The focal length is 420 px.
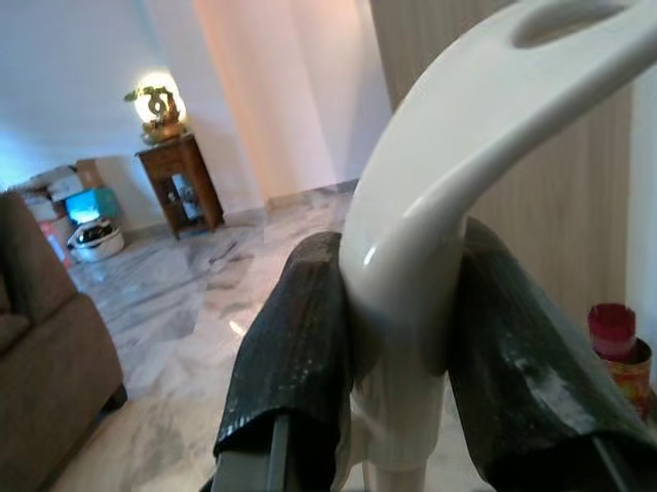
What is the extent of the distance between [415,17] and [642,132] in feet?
1.63

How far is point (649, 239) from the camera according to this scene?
0.83 m

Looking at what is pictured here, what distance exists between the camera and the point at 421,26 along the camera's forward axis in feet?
2.70

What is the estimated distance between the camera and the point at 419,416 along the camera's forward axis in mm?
91

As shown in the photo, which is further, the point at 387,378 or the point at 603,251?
the point at 603,251

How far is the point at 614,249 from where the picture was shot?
925mm

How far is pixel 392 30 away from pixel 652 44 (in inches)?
34.07

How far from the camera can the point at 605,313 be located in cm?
83.3

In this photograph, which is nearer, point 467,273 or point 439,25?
point 467,273

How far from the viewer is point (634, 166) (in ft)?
2.76

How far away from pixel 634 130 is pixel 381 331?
992mm

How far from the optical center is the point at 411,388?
82mm

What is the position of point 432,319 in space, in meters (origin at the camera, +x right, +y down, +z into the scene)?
(0.017, 0.013, 0.067)

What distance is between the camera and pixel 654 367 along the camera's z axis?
0.88 meters

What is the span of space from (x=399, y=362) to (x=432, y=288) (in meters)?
0.02

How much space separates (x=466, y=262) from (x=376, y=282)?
15 millimetres

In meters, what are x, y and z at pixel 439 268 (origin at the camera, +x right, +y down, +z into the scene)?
(0.017, 0.004, 0.061)

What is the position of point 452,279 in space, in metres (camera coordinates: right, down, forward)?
(0.019, 0.006, 0.064)

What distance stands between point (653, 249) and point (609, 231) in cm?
10.3

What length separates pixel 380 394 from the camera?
0.277ft
